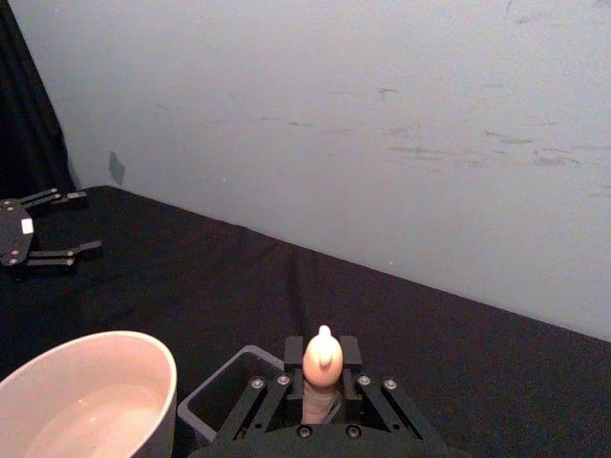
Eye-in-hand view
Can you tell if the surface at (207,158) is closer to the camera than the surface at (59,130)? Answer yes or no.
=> yes
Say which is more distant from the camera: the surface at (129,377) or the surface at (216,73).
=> The surface at (216,73) is more distant.
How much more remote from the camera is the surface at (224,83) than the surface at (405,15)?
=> Around 6.6 inches deeper.
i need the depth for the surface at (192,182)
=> 25.7 inches or so.
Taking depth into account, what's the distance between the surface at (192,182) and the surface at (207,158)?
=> Roughly 2.8 inches in a straight line.
